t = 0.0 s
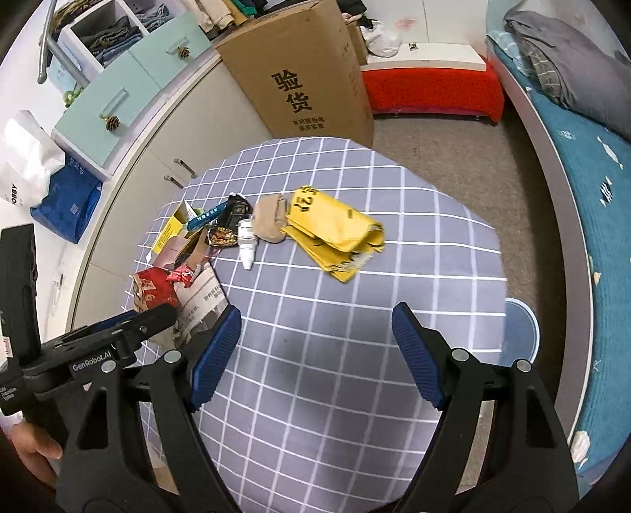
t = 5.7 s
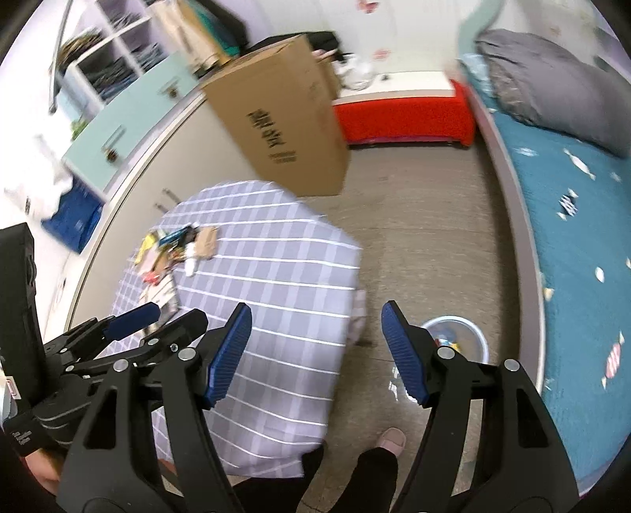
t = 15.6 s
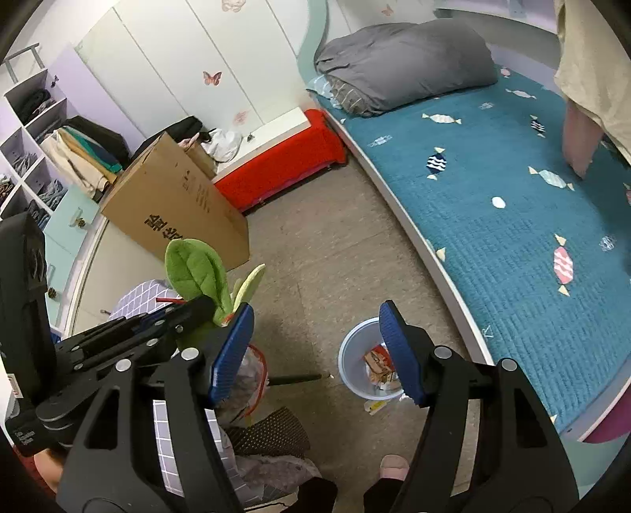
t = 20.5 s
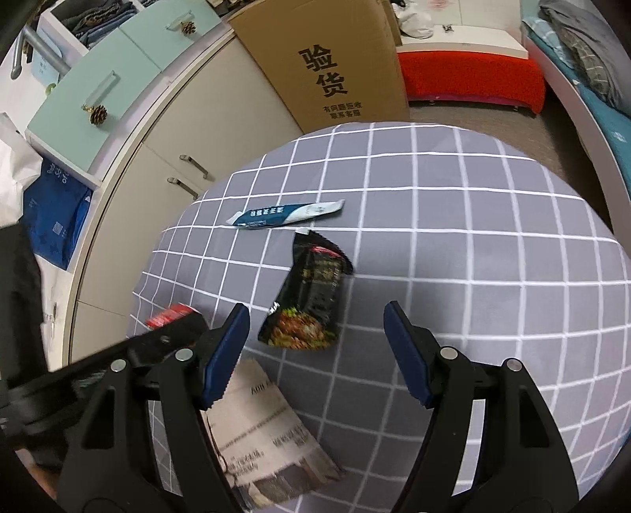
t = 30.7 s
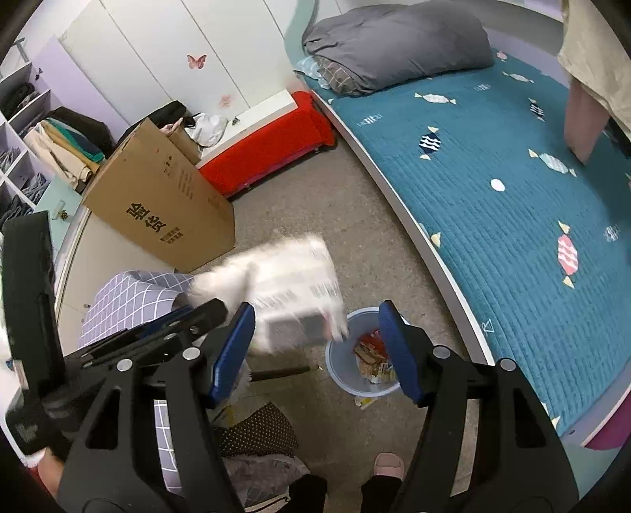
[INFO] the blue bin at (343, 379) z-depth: 59.3 cm
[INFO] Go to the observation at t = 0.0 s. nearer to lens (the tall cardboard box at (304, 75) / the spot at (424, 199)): the spot at (424, 199)
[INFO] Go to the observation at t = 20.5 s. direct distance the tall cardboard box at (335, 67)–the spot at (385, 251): 77.2 cm
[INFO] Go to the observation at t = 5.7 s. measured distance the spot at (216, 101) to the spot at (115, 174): 55.4 cm
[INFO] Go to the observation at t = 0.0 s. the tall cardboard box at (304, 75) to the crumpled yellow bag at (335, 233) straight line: 85.7 cm
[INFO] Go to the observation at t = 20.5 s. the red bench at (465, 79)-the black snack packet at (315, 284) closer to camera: the black snack packet
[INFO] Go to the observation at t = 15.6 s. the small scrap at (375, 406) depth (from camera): 71.9 cm
